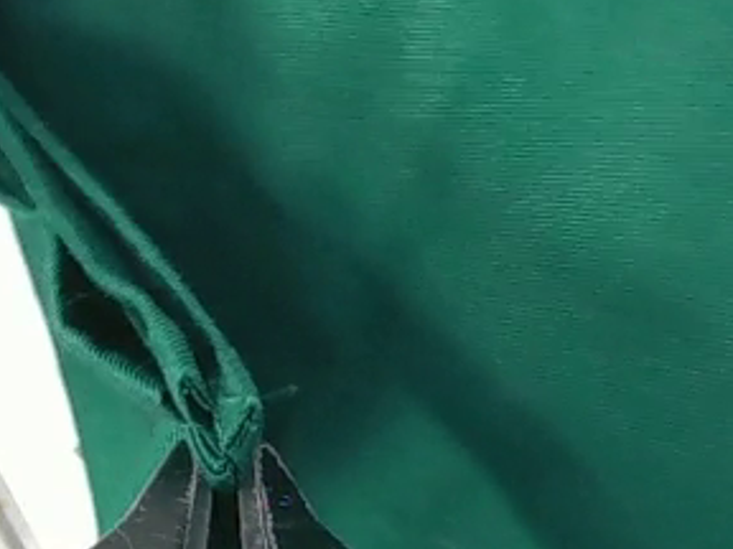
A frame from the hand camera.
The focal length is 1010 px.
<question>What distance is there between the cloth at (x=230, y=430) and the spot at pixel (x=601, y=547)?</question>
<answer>2.6 in</answer>
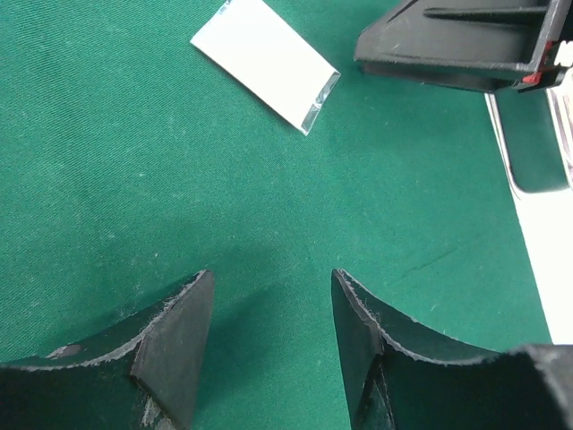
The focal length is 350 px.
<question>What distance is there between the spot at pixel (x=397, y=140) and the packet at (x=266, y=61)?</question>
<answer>4.0 in</answer>
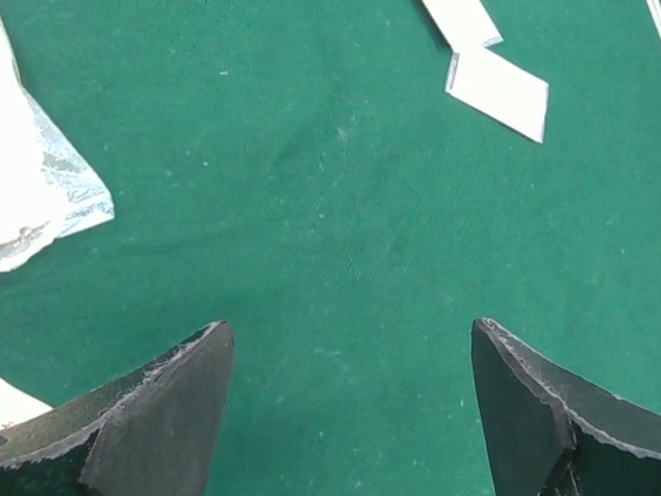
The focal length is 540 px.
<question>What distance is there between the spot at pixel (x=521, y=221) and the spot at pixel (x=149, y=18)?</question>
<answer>8.6 in</answer>
